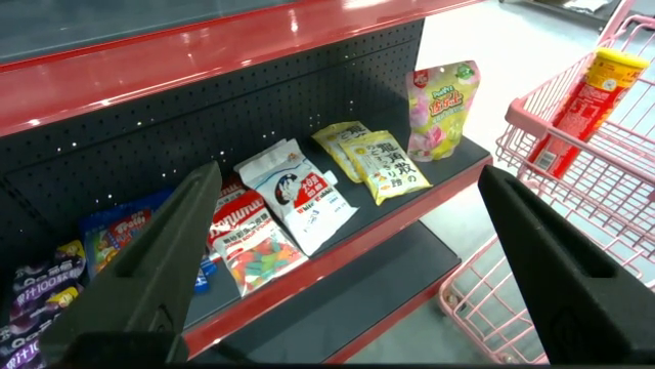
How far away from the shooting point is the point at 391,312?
915 millimetres

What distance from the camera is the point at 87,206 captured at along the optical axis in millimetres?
594

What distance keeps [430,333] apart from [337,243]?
576mm

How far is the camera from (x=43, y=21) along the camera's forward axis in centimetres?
26.2

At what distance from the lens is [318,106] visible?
0.77 meters

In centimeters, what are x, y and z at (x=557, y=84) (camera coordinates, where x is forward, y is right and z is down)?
(61.4, 42.6, -20.2)

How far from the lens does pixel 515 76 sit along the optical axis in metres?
2.35

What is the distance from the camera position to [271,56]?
28.9cm

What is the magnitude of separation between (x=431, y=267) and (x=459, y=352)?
24.7 cm

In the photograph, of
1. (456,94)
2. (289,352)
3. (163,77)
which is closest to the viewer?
(163,77)

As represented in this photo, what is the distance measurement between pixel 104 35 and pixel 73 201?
46.1 cm

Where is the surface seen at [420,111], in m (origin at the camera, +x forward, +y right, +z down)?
(0.679, 0.189, -0.167)

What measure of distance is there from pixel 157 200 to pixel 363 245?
1.307 feet

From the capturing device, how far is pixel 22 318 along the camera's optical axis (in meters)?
0.50

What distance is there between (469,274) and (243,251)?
799 mm

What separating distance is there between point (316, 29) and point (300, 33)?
0.69 inches

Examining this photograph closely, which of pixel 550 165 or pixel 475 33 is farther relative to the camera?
pixel 475 33

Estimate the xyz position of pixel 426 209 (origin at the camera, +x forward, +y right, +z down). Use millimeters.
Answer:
(700, 207, 35)

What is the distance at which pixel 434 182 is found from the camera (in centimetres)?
70.8

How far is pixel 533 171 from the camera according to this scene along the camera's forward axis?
59.6cm

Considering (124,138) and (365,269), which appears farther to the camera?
(365,269)

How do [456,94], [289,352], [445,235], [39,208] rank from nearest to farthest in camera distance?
[39,208]
[456,94]
[289,352]
[445,235]

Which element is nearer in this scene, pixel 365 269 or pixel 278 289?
pixel 278 289
